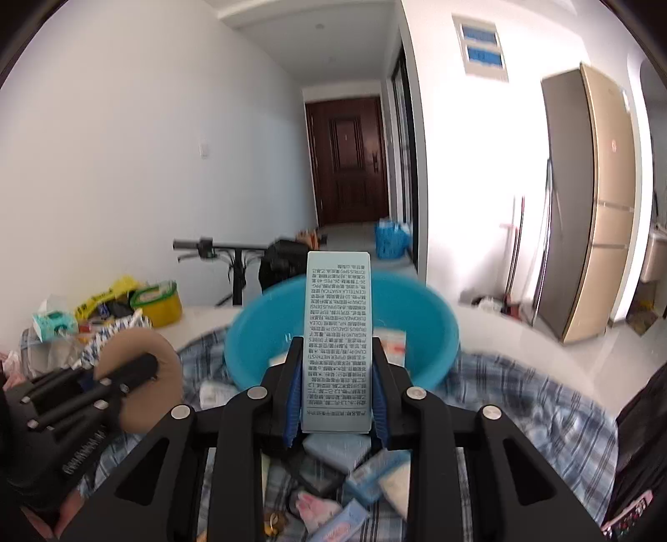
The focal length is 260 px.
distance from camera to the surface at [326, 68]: 256cm.
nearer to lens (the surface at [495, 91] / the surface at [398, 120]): The surface at [495, 91].
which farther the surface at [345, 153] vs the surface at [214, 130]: The surface at [345, 153].
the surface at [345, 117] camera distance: 352cm.
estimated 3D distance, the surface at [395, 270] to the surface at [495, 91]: 189cm.
